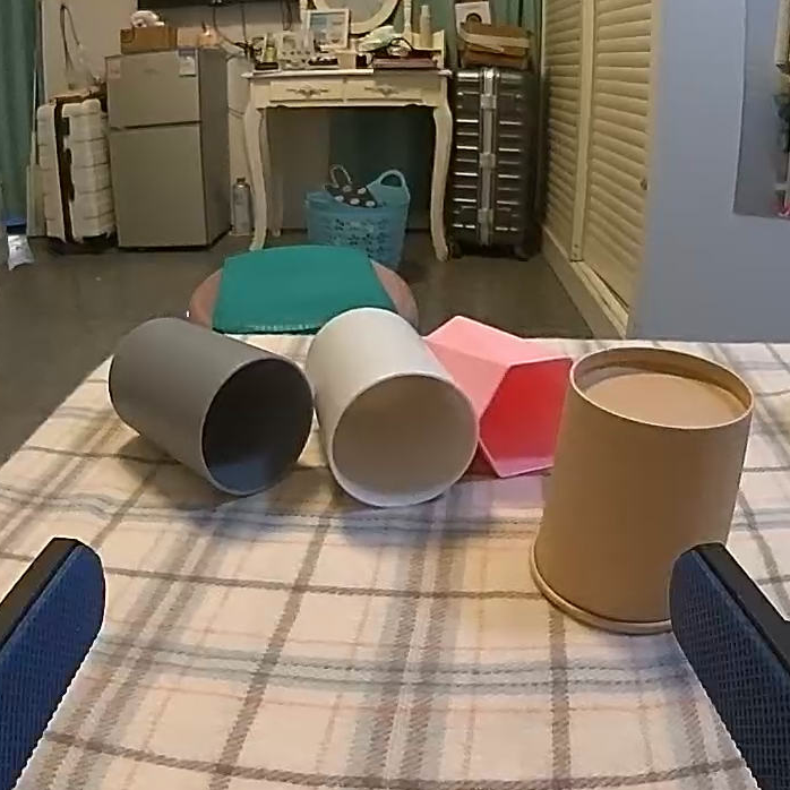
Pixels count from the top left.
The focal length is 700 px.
Gust hitting the brown paper cup at (651,424) on its centre-facing side: would it move left or right in the photo?
A: right
B: left
A: right
Which is horizontally closer to the image's right edge, the grey cup at (168,368) or the brown paper cup at (651,424)?
A: the grey cup
B: the brown paper cup
B: the brown paper cup
Would the camera flash's light be weaker by the time it reached the grey cup at (168,368) than at the brown paper cup at (651,424)?
A: yes
B: no
A: yes
Panning which way, left or right, would bring the grey cup at (168,368) through the centre of the view before it exits?
A: right
B: left
B: left
